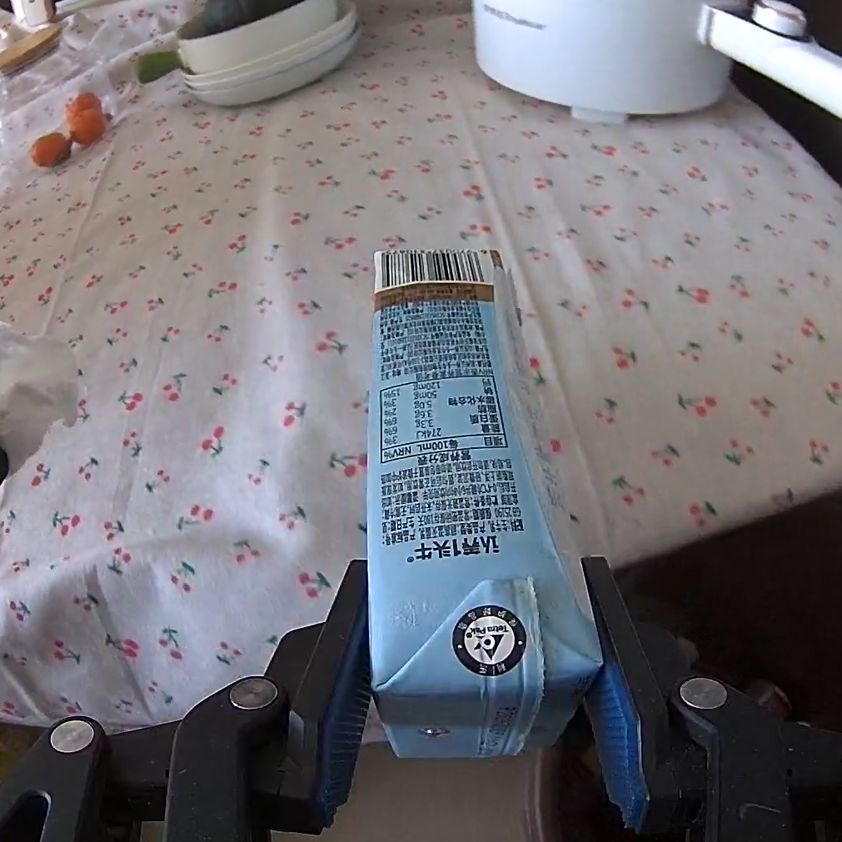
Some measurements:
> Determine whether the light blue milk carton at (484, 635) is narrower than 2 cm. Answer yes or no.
No.
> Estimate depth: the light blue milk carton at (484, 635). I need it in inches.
3.5
